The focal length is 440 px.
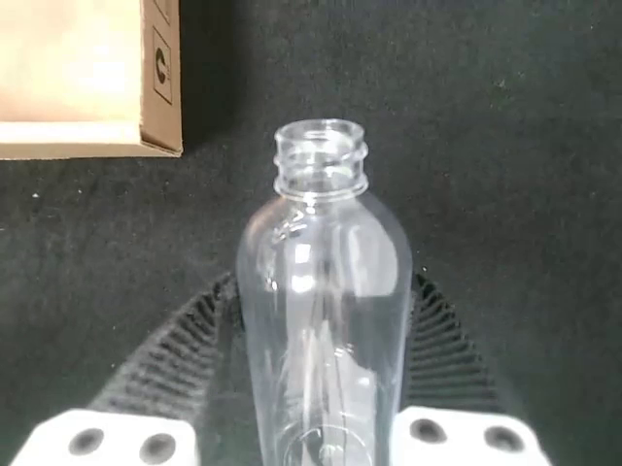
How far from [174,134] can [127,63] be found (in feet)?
0.135

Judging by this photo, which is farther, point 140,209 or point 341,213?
point 140,209

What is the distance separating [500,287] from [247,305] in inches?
5.18

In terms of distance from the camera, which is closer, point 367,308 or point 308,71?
point 367,308

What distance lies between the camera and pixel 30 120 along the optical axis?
0.197 metres

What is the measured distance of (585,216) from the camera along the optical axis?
0.651ft

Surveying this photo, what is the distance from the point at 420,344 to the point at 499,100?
140 mm

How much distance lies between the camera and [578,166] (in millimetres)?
198

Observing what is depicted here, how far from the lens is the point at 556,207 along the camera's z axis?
198 mm

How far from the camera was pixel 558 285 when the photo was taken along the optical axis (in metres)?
0.200

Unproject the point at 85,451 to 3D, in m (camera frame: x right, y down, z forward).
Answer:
(-0.038, 0.038, 0.076)

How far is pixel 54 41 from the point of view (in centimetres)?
19.5

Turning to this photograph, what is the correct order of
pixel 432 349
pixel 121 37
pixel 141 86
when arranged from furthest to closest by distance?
1. pixel 121 37
2. pixel 141 86
3. pixel 432 349

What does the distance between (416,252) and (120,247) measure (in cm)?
13.4

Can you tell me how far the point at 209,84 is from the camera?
0.647 ft

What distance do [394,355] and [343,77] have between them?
129 millimetres

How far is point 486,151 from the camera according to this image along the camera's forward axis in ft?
0.648

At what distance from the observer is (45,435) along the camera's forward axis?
0.249 ft

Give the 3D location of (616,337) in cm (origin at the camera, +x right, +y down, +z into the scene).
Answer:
(14.2, 5.0, 20.1)

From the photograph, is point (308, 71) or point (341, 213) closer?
point (341, 213)

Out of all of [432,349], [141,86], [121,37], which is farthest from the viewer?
[121,37]

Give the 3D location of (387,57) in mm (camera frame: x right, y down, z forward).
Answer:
(37, -76, 196)

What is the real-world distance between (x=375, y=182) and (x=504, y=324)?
8.7 cm
